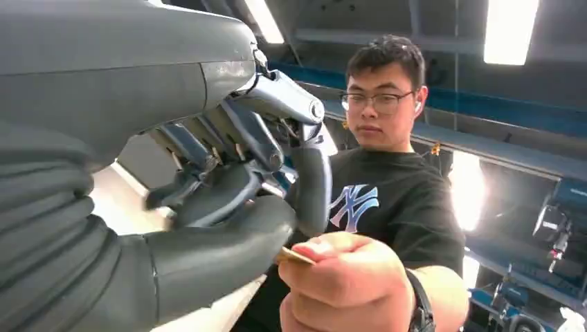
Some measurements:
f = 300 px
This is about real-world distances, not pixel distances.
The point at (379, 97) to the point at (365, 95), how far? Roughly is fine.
Approx. 3 centimetres
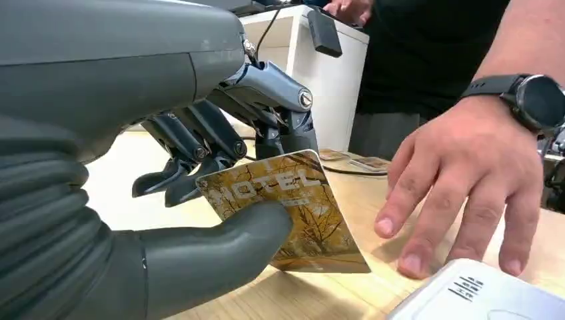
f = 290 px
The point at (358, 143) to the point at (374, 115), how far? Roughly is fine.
Approx. 8 centimetres
